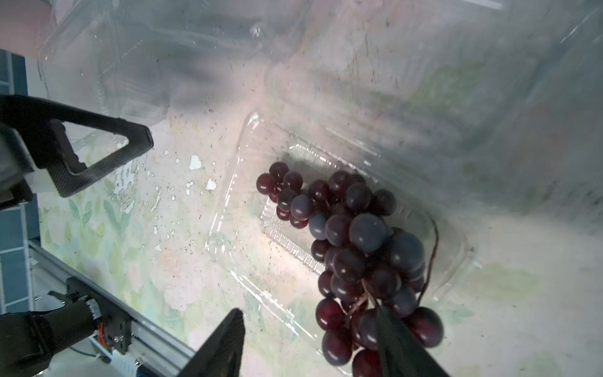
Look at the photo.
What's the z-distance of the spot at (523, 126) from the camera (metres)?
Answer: Maybe 0.142 m.
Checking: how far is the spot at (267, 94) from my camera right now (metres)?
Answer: I'd say 0.216 m.
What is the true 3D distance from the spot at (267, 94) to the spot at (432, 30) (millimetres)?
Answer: It comes to 146 mm.
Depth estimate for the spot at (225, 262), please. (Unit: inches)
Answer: About 10.2 in.
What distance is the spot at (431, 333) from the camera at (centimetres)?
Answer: The spot at (431, 333) sits about 11.6 cm away.
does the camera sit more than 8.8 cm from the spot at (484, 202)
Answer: Yes.
